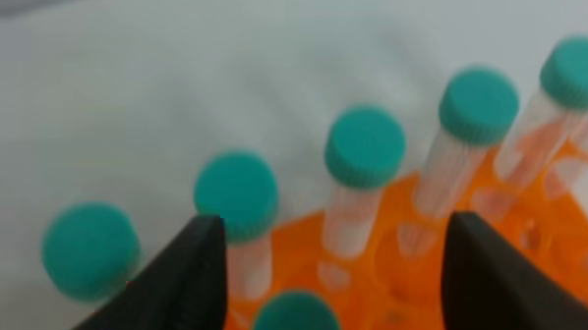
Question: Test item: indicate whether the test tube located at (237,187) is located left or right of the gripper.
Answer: left

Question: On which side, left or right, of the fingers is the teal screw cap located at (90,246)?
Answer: left

